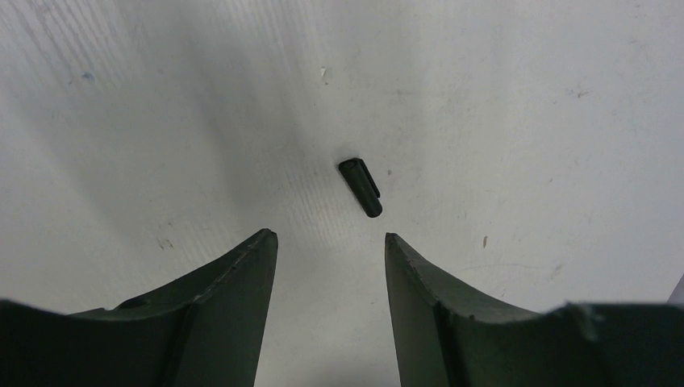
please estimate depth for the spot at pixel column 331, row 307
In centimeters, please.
Roughly 25.8 cm from the viewpoint.
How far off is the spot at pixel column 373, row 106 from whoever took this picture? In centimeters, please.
It's roughly 18.6 cm from the lens.
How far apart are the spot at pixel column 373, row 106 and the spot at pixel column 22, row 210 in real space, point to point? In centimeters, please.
Straight line: 17.0 cm.
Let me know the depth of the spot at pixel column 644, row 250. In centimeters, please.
40.7 cm, roughly.
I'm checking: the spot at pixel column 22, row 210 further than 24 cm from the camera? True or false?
false
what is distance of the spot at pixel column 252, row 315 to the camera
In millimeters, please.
Its depth is about 113 mm.
